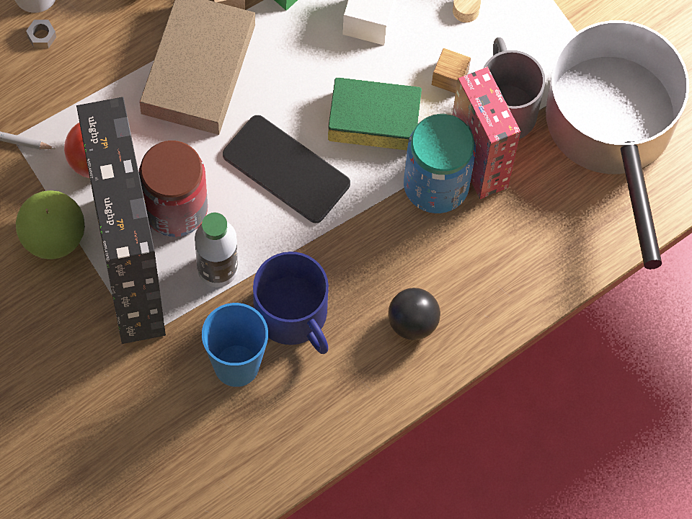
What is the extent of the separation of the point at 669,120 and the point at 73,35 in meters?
0.77

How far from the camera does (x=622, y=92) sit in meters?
3.08

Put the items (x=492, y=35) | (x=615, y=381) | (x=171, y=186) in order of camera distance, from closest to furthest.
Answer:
(x=171, y=186) → (x=492, y=35) → (x=615, y=381)

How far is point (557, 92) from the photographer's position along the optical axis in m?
3.08

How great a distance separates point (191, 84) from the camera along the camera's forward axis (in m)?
3.04

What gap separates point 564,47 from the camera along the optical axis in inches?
118.22

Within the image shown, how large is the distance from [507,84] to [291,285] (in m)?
0.39

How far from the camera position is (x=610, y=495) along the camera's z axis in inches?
138.58

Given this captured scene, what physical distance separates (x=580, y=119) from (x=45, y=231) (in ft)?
2.26

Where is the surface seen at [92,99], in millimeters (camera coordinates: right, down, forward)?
(-320, -202, 3065)

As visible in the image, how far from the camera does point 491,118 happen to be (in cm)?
288.0

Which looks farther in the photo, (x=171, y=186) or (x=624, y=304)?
(x=624, y=304)

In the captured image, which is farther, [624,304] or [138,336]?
[624,304]

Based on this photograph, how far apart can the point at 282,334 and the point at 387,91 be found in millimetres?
345

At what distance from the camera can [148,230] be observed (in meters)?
2.70

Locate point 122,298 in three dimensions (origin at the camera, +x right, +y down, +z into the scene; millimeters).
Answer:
(-259, 45, 2805)

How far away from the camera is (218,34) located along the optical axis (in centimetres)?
306.1

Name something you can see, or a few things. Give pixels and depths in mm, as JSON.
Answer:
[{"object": "mug", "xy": [293, 299], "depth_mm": 2971}, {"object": "ball", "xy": [414, 313], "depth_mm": 2907}]
